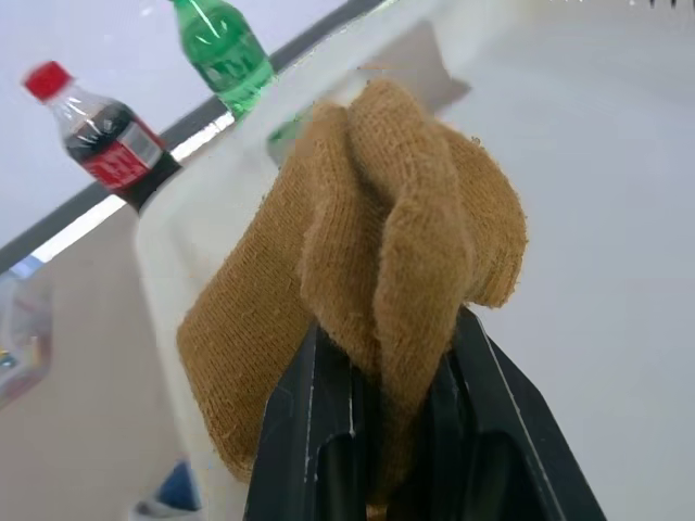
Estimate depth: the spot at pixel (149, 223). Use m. 0.212
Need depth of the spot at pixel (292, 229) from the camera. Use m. 0.098
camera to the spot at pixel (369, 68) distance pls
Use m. 0.242
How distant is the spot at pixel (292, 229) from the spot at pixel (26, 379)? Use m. 0.384
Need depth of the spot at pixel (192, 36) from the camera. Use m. 0.351
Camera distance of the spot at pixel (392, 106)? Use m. 0.076
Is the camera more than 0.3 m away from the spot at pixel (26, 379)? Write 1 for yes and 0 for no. 1
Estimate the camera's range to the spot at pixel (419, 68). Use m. 0.251
